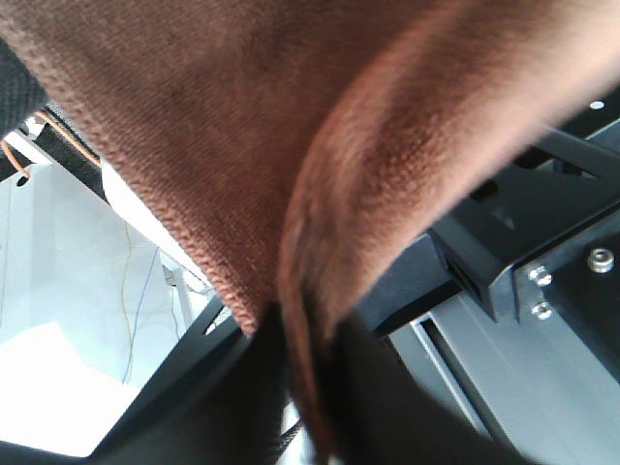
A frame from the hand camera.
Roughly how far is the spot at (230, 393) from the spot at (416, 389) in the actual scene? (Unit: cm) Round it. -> 3
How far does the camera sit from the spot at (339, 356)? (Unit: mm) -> 98
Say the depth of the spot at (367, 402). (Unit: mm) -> 76
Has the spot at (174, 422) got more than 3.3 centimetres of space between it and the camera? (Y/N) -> Y
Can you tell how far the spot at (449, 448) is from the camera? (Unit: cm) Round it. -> 6
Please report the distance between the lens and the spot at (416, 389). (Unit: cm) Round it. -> 8
